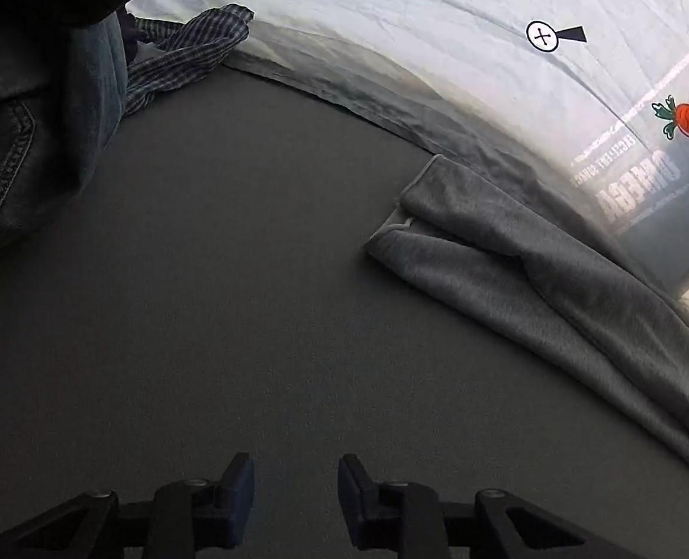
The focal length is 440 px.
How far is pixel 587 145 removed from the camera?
33.9cm

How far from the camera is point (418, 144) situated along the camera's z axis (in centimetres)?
40.6

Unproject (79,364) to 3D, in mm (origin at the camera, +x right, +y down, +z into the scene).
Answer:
(-139, 40, 195)

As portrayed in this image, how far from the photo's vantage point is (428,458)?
198mm

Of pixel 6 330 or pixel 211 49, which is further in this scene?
pixel 211 49

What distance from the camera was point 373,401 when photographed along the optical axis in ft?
0.703

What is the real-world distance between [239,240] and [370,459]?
0.523 feet

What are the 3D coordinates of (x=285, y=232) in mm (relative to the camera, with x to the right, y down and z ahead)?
(-39, -31, 288)

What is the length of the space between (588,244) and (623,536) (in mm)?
251

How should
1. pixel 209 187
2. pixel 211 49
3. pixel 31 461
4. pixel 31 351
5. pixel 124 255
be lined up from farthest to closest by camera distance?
1. pixel 211 49
2. pixel 209 187
3. pixel 124 255
4. pixel 31 351
5. pixel 31 461

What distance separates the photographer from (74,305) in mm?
220

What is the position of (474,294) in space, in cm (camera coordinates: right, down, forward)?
(8.4, 0.8, 27.6)

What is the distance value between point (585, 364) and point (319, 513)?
0.201 metres

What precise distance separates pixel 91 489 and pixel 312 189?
0.252m

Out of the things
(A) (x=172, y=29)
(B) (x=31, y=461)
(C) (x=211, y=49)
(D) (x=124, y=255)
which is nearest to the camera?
(B) (x=31, y=461)

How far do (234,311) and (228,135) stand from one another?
201 mm

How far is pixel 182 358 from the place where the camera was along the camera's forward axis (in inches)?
8.29

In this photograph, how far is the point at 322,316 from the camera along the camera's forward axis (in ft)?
0.808

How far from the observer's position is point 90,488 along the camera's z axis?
154 millimetres

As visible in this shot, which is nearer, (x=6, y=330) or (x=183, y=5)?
(x=6, y=330)

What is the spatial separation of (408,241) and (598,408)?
0.549ft

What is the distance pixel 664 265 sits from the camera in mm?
327
